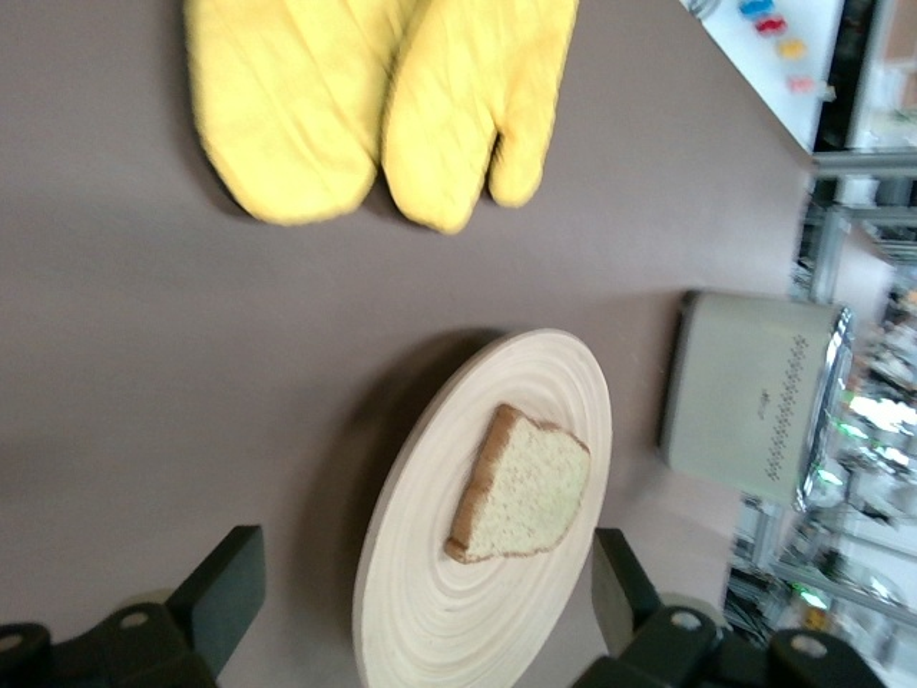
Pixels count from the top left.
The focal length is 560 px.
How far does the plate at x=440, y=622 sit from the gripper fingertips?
234 mm
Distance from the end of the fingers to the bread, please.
226 mm
